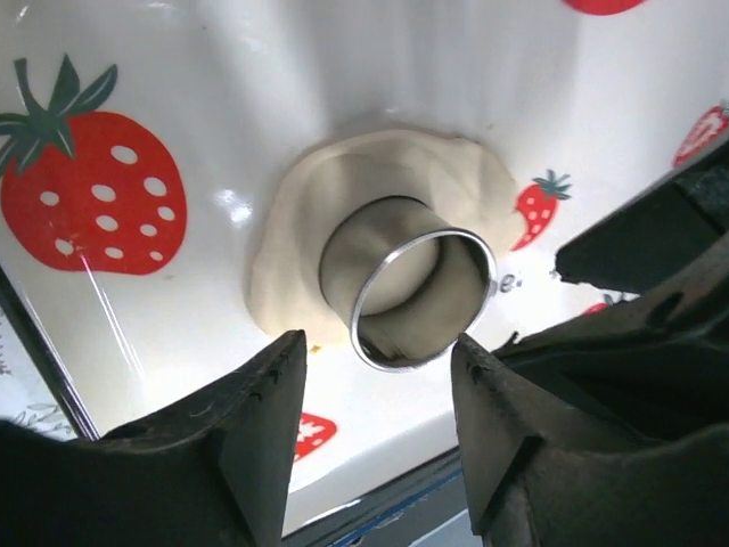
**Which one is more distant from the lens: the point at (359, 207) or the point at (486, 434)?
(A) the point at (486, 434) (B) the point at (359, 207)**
B

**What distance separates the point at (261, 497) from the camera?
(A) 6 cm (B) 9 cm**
B

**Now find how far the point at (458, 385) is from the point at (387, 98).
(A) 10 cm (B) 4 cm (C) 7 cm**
A

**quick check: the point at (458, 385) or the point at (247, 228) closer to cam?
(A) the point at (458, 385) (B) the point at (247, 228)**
A

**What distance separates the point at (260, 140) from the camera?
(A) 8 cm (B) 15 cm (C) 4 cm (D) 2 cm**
B

